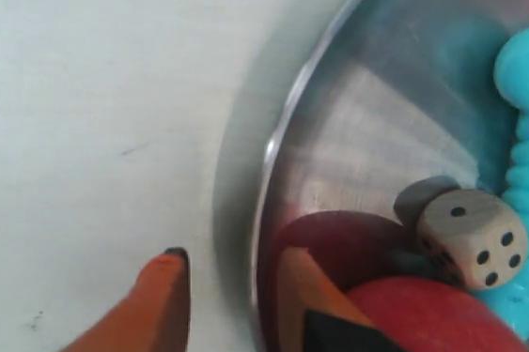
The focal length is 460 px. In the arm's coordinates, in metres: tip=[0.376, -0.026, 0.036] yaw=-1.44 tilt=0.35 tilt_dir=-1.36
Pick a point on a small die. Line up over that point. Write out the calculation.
Small die: pixel (473, 236)
Where the gripper would land: (187, 203)
Error right in the picture ≈ 0.079 m
Error up in the picture ≈ -0.001 m
Picture right, in the arm's axes = (cos(yaw), sin(yaw)) = (cos(-1.44), sin(-1.44)) = (0.130, -0.991)
Picture up, in the arm's axes = (-sin(yaw), cos(yaw)) = (0.991, 0.130)
Move = error right × picture right + error up × picture up = 0.079 × (0.130, -0.991) + (-0.001) × (0.991, 0.130) = (0.009, -0.078) m
Target = tip + move = (0.376, -0.026) + (0.009, -0.078) = (0.385, -0.104) m
Length of the move = √(0.009² + (-0.078)²) = 0.079 m
Lined up before moving (within 0.02 m)? 0.079 ≥ 0.02, so no
